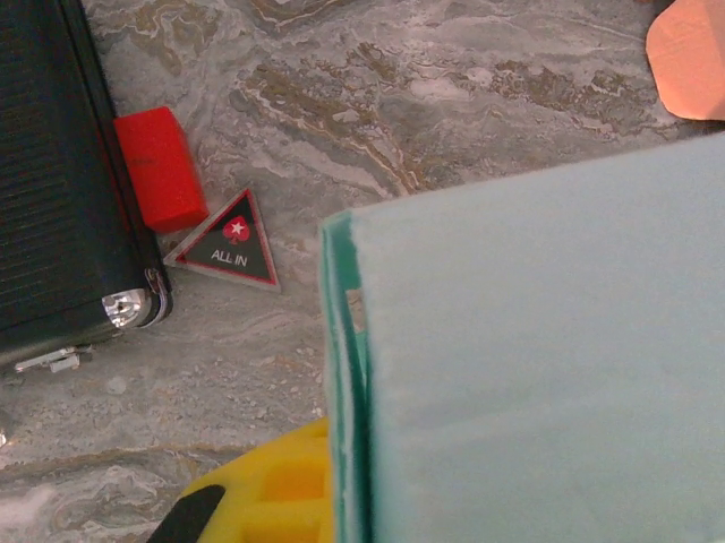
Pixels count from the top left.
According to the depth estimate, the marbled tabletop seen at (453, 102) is 0.288 meters from the camera.
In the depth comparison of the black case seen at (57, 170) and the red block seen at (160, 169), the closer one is the black case.
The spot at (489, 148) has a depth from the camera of 0.288 meters.
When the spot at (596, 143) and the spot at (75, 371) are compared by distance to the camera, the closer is the spot at (75, 371).
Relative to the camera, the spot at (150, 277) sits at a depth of 0.213 meters.
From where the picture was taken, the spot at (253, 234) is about 0.258 meters away.
